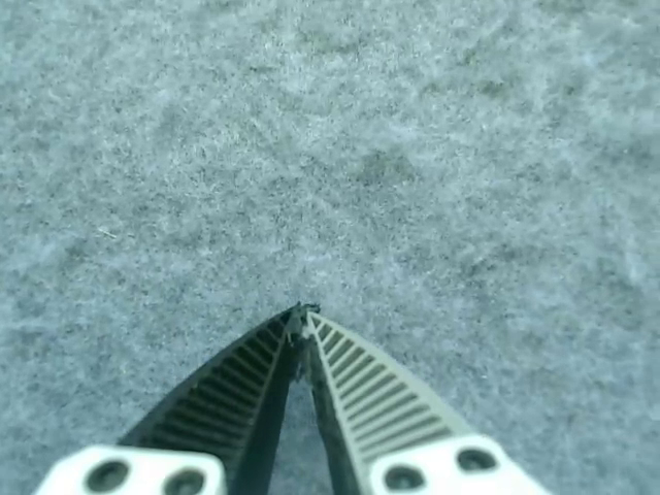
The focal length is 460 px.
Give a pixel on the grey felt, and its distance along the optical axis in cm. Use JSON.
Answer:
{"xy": [413, 155], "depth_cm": 14.4}

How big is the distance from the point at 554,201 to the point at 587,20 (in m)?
0.060

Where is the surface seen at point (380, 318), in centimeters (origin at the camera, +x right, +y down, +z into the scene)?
(1.5, 2.1, 13.9)

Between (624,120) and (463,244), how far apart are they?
6.4 centimetres

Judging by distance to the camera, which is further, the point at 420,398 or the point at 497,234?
the point at 497,234

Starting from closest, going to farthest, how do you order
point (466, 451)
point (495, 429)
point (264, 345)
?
1. point (466, 451)
2. point (264, 345)
3. point (495, 429)

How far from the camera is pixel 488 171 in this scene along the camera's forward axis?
0.470ft

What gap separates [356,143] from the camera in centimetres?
14.5

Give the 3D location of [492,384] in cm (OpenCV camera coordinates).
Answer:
(4.7, 4.0, 13.6)

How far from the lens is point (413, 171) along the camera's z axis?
144 mm

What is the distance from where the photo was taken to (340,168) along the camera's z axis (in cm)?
14.4

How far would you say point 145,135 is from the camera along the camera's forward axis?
147 millimetres

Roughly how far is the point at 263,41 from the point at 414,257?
84 mm

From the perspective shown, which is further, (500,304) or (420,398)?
(500,304)

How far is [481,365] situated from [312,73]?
0.339 ft

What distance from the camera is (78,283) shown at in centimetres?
14.2

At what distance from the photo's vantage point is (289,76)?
5.83 inches

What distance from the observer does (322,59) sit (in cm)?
14.8
